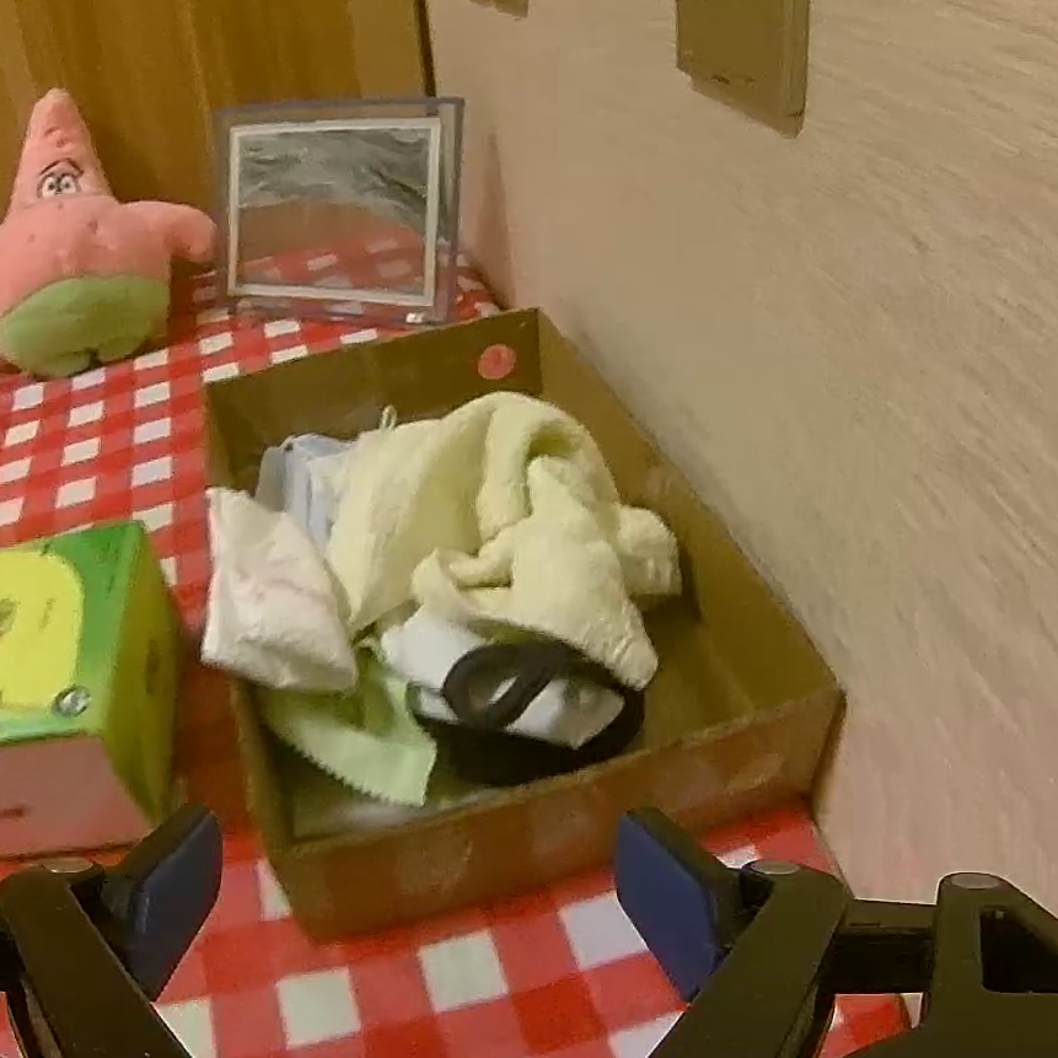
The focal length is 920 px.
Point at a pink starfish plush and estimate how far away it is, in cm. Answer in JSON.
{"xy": [68, 283], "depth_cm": 66.1}
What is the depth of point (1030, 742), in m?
0.222
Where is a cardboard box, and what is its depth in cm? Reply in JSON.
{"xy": [478, 837], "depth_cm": 32.6}
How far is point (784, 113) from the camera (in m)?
0.262
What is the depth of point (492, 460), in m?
0.409
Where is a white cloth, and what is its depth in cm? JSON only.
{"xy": [273, 626], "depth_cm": 35.8}
